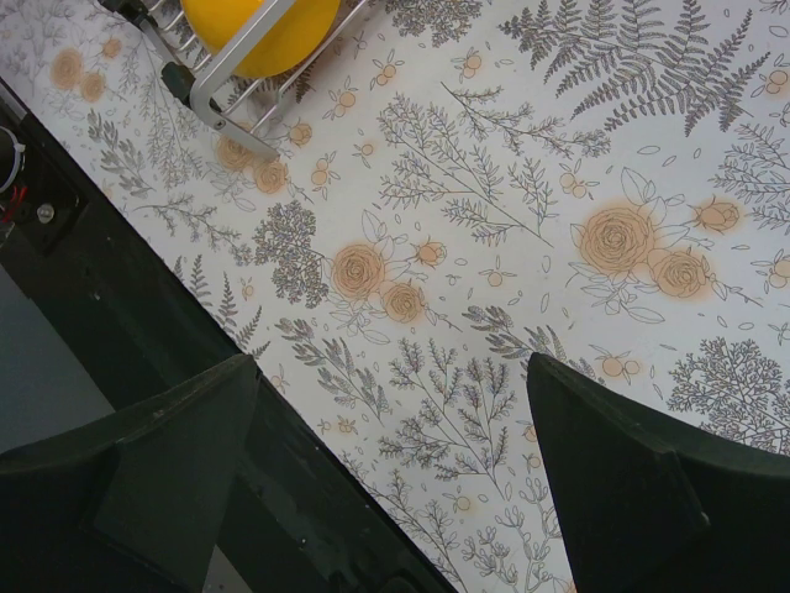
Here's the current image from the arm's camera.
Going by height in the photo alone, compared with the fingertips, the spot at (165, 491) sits lower.
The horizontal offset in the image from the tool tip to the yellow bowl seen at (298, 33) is 2.3 inches to the left.
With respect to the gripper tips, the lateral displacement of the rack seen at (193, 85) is 4.7 inches to the left.
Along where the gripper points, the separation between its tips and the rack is 7.8 inches.
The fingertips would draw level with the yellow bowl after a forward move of 9.2 inches.
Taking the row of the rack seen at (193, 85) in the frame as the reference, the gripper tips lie below it.
